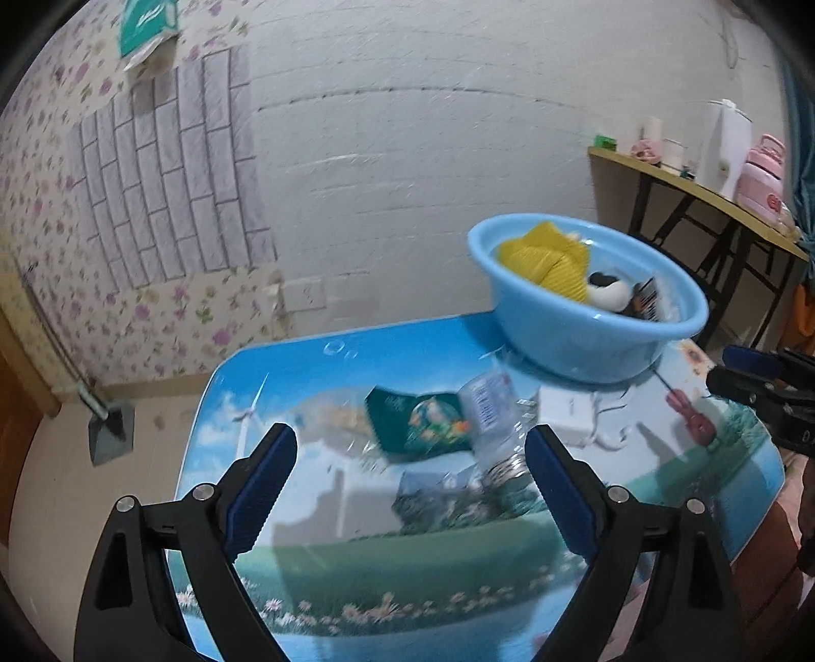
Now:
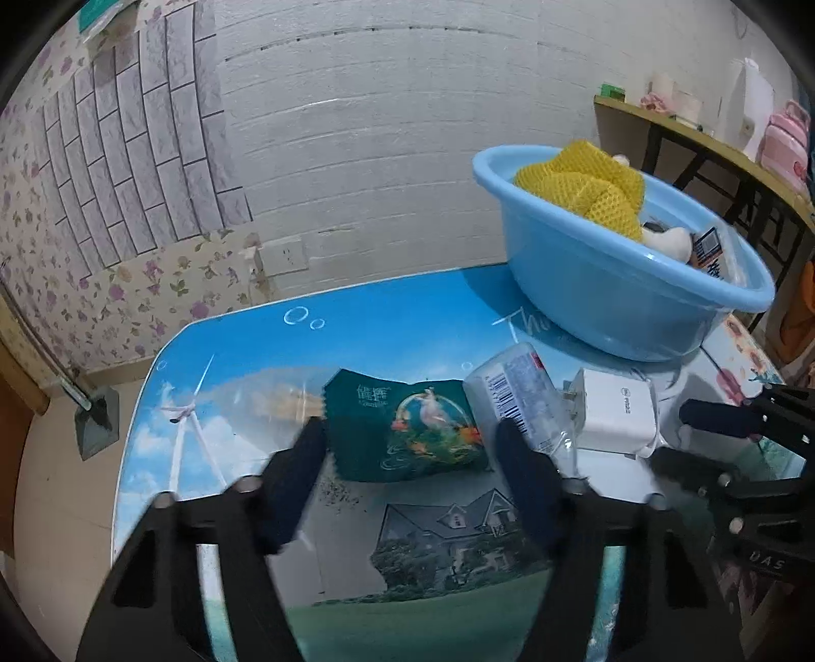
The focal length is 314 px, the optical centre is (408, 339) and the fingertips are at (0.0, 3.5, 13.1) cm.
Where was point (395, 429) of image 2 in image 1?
[411, 425]
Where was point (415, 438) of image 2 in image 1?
[424, 430]
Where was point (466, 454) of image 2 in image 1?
[457, 439]
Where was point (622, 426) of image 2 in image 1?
[567, 424]
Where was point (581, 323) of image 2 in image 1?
[546, 357]
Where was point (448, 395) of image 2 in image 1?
[445, 401]
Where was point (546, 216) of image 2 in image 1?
[512, 286]
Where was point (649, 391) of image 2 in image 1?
[592, 402]
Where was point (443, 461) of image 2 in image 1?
[442, 444]
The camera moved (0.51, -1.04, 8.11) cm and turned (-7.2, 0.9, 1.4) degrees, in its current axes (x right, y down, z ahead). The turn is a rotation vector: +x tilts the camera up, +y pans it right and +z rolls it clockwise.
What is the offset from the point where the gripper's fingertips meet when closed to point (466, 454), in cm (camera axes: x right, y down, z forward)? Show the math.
Match in image 1: (457, 439)
Lens distortion: small
Corrected for the turn = (457, 439) rotated by (7.2, -0.9, -1.4) degrees = (452, 396)
Disparity in y = 396 - 454 = -58 px
Pixels from centre = 396 - 339 = 57 px
Depth = (focal length * move down - pixels from centre * move ahead) / disparity = (314 * (-1.04) - 57 * 8.11) / (-58) = (-326.56 - 462.27) / (-58) = -788.83 / (-58) = 13.6 cm
Right of the camera ~ 2.7 cm
Down from the camera ~ 5.3 cm
From the fingertips = (right, down, depth) - fingertips = (2.7, 5.3, 13.6) - (0.0, 3.5, 13.1) = (2.7, 1.8, 0.5) cm
Would closing now pinch that exact spot? no
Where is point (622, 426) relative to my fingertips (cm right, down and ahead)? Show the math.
Match in image 1: (567, 424)
Lens distortion: too large to triangulate
Depth ~ 12.0 cm
Right of the camera ~ 10.2 cm
Down from the camera ~ 4.2 cm
From the fingertips = (right, down, depth) - fingertips = (10.2, 4.2, 12.0) - (0.0, 3.5, 13.1) = (10.2, 0.7, -1.1) cm
Would closing now pinch that exact spot? no
